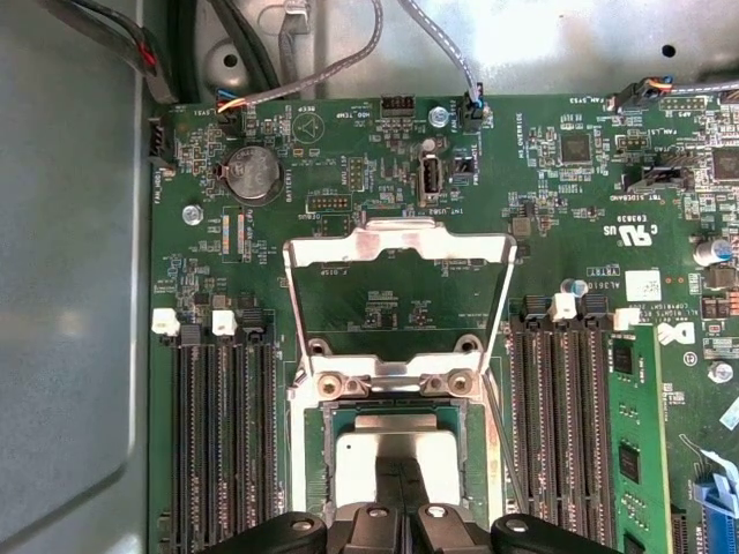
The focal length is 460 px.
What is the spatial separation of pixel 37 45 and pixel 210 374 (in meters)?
0.110

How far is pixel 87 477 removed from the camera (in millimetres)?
135

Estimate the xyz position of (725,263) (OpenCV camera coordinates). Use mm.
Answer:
(133, -7, 169)

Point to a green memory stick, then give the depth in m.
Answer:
[634, 451], 0.145 m

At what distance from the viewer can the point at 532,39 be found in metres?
0.191

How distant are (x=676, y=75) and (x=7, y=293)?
0.247 metres

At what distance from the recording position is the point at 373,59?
0.192m

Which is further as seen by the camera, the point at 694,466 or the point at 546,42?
the point at 546,42

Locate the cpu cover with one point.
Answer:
[398, 242]

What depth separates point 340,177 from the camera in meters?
0.173

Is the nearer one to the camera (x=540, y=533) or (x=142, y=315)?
(x=540, y=533)

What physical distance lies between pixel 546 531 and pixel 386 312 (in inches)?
3.57

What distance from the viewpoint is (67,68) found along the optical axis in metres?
0.131

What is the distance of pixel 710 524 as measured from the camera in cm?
16.0

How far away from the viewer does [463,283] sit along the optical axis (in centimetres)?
17.0

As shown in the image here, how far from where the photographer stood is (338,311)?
170mm

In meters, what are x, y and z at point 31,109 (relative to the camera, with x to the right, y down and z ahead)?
(-0.088, -0.045, 0.117)

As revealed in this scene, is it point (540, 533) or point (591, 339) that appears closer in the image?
point (540, 533)

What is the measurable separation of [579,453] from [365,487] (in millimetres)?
77
